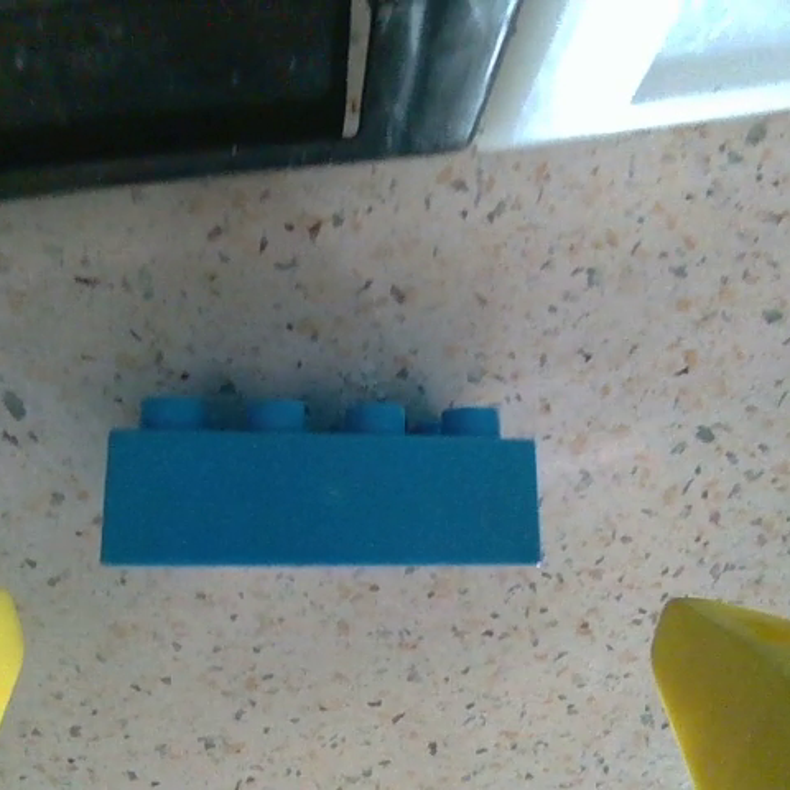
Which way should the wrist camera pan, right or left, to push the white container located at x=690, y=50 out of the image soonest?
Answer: left
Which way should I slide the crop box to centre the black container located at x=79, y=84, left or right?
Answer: left
